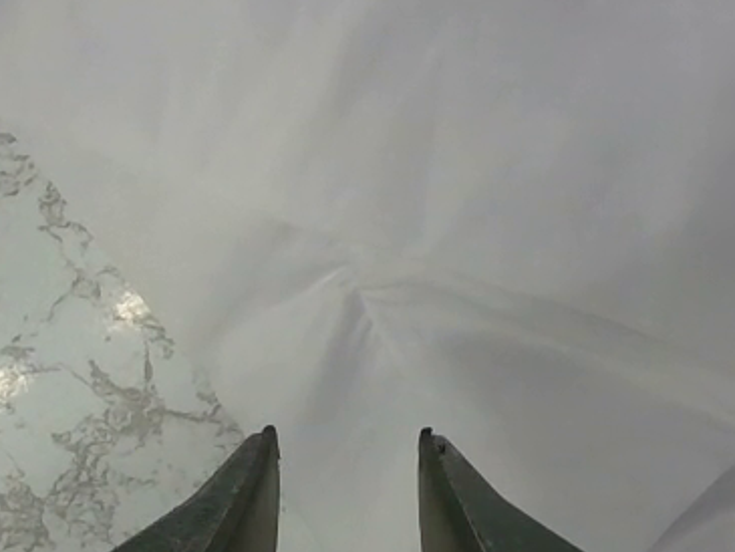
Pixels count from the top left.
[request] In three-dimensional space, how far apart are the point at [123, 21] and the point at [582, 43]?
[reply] 0.124 meters.
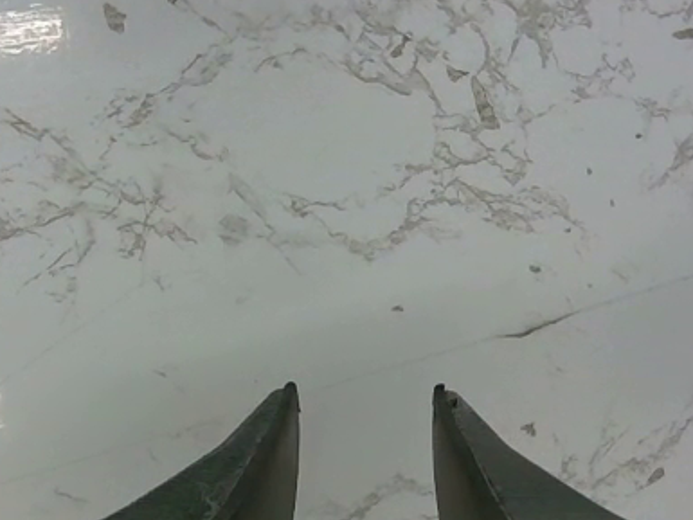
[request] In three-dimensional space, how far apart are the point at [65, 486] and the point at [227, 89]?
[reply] 0.176 meters.
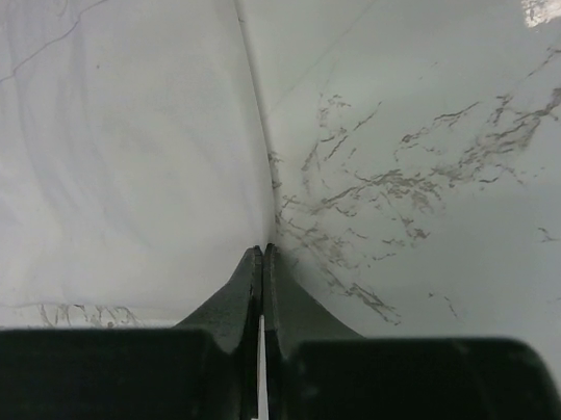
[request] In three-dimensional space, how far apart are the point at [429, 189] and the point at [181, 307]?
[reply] 0.120 meters.
